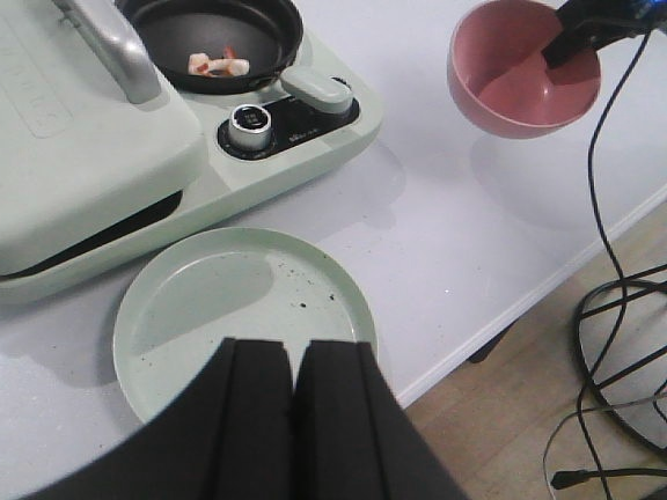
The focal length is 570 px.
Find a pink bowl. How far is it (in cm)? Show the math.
Pixel: (503, 87)
Edge pixels: (469, 118), (561, 29)
Apparent size = sqrt((561 - 469)^2 + (118 - 29)^2) = 128 px
Real size: about 11.2 cm
Distance = focal length * real size / apparent size = 570 * 11.2 / 128 = 49.9 cm
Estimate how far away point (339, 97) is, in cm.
43.1
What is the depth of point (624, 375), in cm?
130.4
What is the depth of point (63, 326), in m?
0.404
